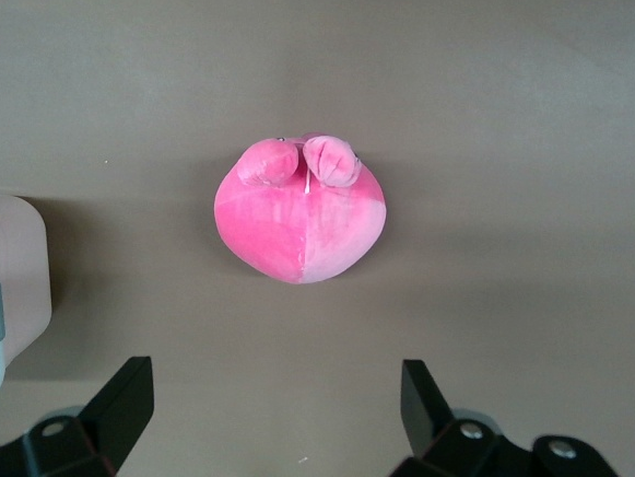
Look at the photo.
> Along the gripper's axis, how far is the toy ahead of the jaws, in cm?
Still 24.8 cm.
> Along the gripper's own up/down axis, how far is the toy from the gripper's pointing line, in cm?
Target offset 3.7 cm up.
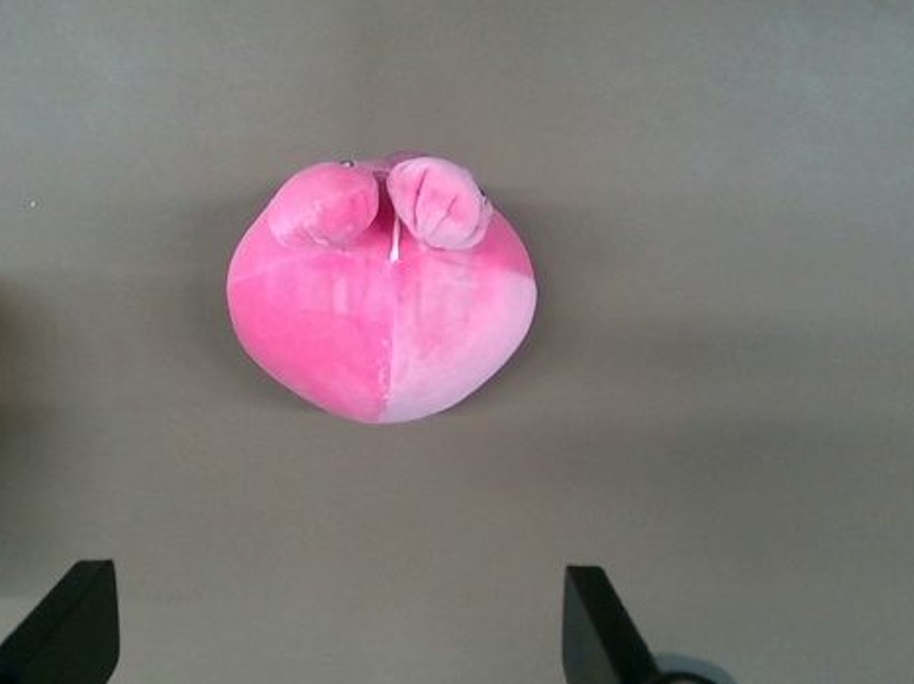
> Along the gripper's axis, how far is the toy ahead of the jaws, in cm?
Still 24.8 cm.
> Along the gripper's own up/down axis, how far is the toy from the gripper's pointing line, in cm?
Target offset 3.6 cm up.
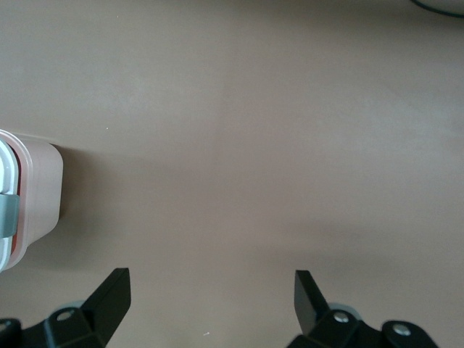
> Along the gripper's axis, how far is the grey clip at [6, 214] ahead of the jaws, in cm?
Still 26.8 cm.
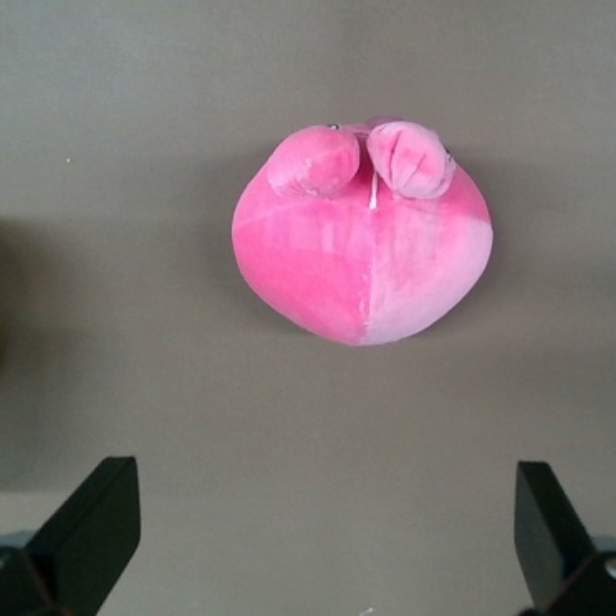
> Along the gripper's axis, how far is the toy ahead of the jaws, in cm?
Still 24.7 cm.
